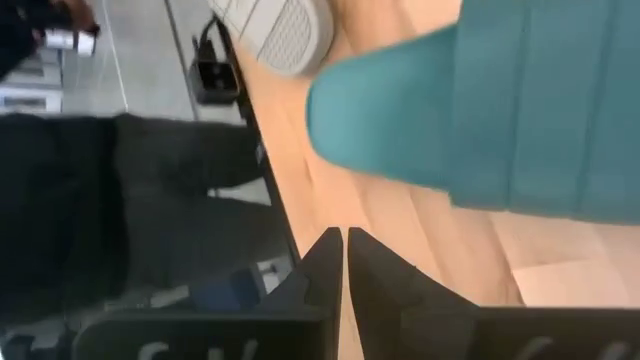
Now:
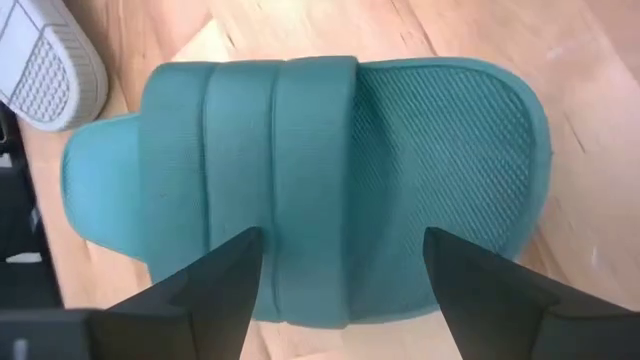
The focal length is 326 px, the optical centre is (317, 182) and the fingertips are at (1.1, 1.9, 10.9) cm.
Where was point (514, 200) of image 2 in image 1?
out of view
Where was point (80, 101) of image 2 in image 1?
[317, 46]
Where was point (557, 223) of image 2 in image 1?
out of view
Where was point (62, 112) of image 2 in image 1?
[301, 58]
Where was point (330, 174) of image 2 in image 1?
out of view
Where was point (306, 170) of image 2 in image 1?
out of view
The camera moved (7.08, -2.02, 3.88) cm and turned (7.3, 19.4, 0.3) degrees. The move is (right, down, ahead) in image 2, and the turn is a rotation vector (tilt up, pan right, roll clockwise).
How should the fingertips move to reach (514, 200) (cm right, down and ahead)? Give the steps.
In image 1: out of view, so can't triangulate
Depth ≈ 10.1 cm
Right of the camera = (x - centre x) · depth / focal length = (514 - 317) · 10.1 / 326 = 6.1 cm
Down from the camera = (y - centre y) · depth / focal length = (200 - 182) · 10.1 / 326 = 0.6 cm
From the fingertips = (right, down, depth) - fingertips = (6.1, 0.6, 10.1) - (1.1, 1.9, 10.9) = (5.0, -1.3, -0.8) cm
Between the fingers? no
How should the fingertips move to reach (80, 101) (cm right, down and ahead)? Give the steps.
In image 1: (317, 46)
Lens distortion: small
With the camera's turn undone = (317, 46) rotated by (-7.3, -19.4, -0.3) degrees = (204, 87)
Parallax in x = 204 - 80 = 124 px
Pixels from centre = 204 - 317 = -113 px
Depth = (focal length · move right - pixels from centre · move ahead) / parallax = (326 · 7.08 - (-113) · 3.88) / 124 = (2308.08 - (-438.44)) / 124 = 2746.52 / 124 = 22.1 cm
Right of the camera ≈ -16.2 cm
Down from the camera ≈ -5.6 cm
From the fingertips = (right, down, depth) - fingertips = (-16.2, -5.6, 22.1) - (1.1, 1.9, 10.9) = (-17.3, -7.5, 11.2) cm
Between the fingers? no
